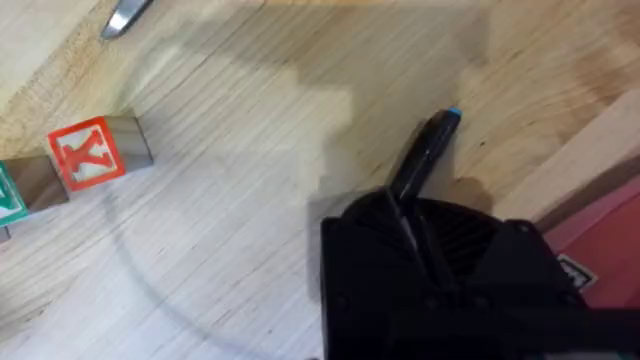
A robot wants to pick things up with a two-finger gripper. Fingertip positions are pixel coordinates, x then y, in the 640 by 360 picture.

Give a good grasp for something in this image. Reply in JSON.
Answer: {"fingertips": [[83, 96], [130, 209]]}

